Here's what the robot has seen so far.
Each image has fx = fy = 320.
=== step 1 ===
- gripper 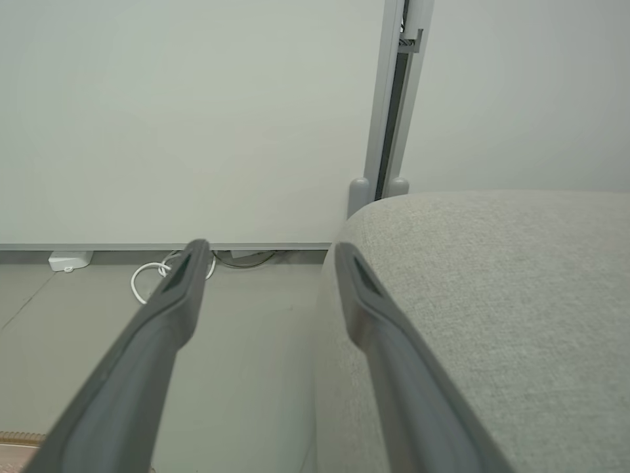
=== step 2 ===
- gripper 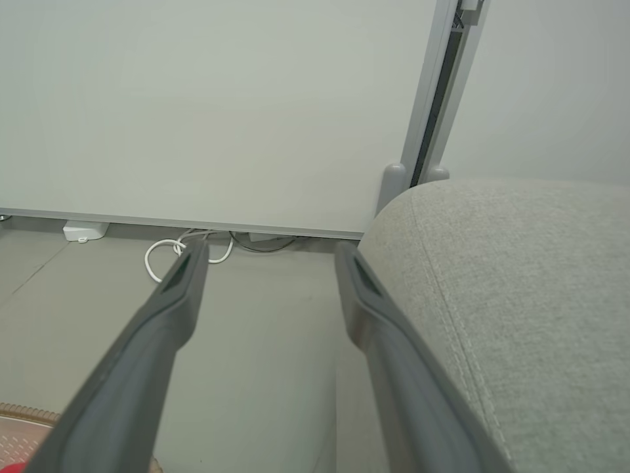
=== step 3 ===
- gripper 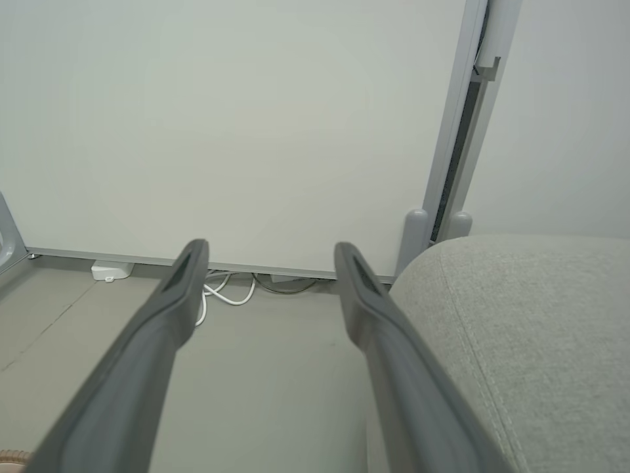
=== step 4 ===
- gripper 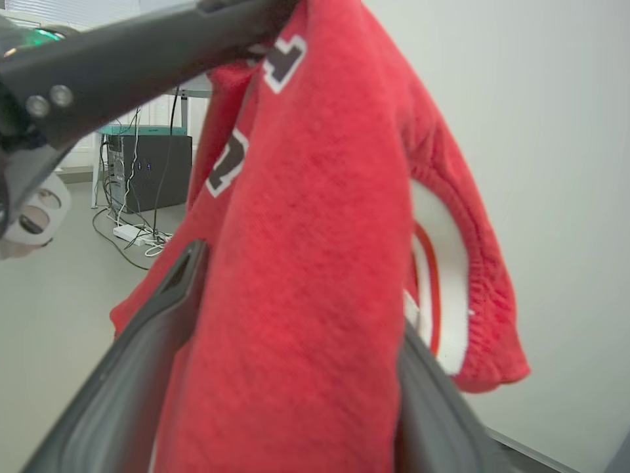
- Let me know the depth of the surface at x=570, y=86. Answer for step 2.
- 54.5 centimetres
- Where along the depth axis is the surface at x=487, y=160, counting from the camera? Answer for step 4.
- 59.7 centimetres
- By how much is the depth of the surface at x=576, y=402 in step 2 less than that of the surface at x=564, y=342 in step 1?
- 5.3 centimetres
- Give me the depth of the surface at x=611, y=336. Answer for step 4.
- 56.2 centimetres
